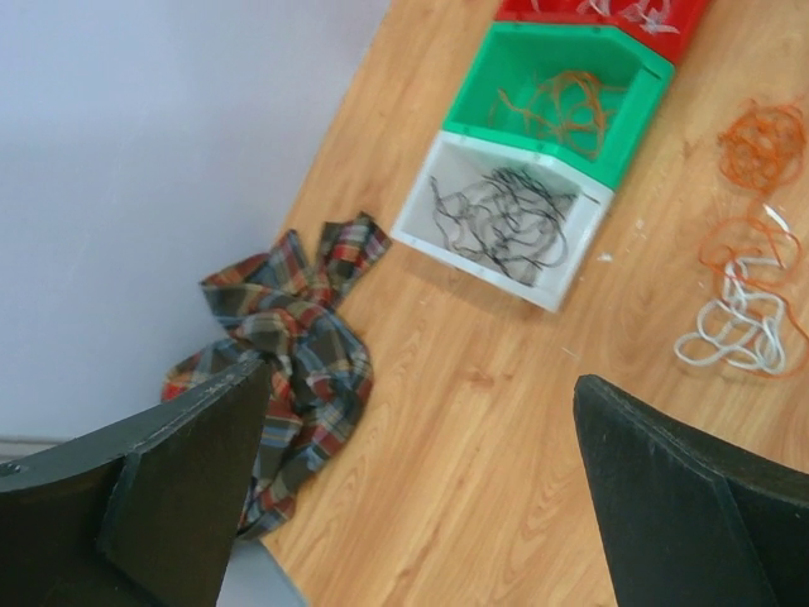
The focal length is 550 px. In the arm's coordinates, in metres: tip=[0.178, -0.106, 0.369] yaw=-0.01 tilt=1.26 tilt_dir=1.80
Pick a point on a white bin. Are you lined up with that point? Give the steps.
White bin: at (465, 157)
Where the gripper would land if it went straight down: (699, 450)
Offset right in the image ≈ -0.169 m
Offset up in the image ≈ 0.287 m
Image right, in the arm's axes = (cos(yaw), sin(yaw)) = (cos(-0.01), sin(-0.01)) = (1.000, -0.010)
Image up, in the arm's axes = (-sin(yaw), cos(yaw)) = (0.010, 1.000)
Move = offset right × image right + offset up × image up = -0.169 × (1.000, -0.010) + 0.287 × (0.010, 1.000) = (-0.166, 0.289) m
New position = tip + move = (0.178, -0.106) + (-0.166, 0.289) = (0.012, 0.183) m
Length of the move = √((-0.166)² + 0.289²) = 0.333 m
Lined up (within 0.02 m)? 0.333 ≥ 0.02, so no
